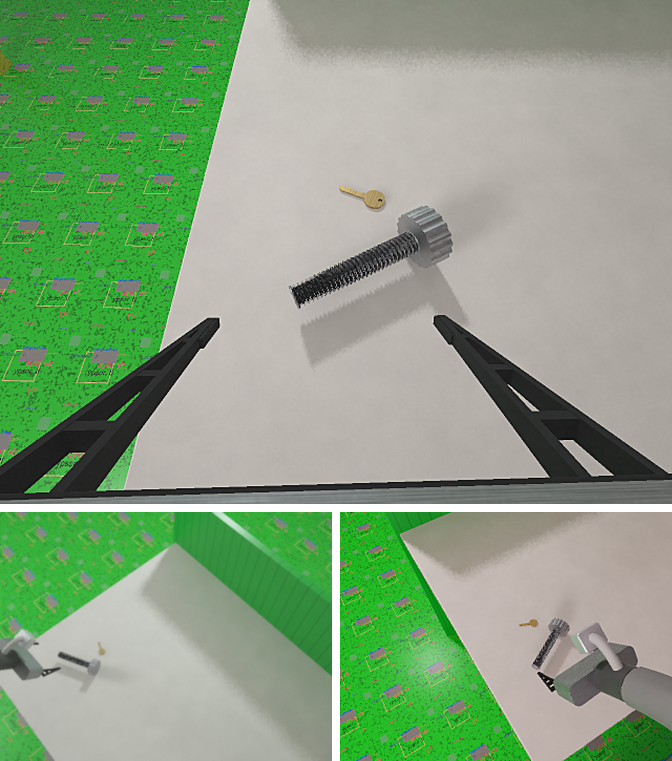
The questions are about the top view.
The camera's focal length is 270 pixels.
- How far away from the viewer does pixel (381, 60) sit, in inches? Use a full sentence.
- Pixel (381, 60) lies at roughly 13.8 in from the camera.
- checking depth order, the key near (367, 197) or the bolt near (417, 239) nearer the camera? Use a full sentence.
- Comparing how far the key near (367, 197) and the bolt near (417, 239) are from the camera, the nearer is the bolt.
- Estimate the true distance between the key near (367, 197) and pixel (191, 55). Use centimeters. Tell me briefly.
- Straight-line distance, the key near (367, 197) to pixel (191, 55): 175.6 cm.
